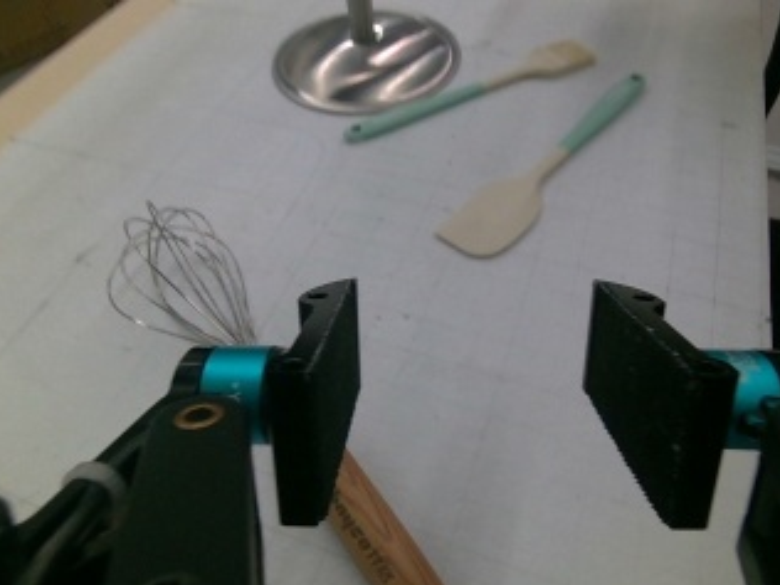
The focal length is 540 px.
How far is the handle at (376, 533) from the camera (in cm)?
20.4
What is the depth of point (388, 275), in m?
0.30
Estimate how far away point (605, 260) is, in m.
0.30
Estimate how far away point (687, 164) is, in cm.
34.3
